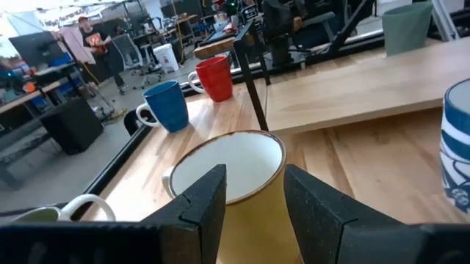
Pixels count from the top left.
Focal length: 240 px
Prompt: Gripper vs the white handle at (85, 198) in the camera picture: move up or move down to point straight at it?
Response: down

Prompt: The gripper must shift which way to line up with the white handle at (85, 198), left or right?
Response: left

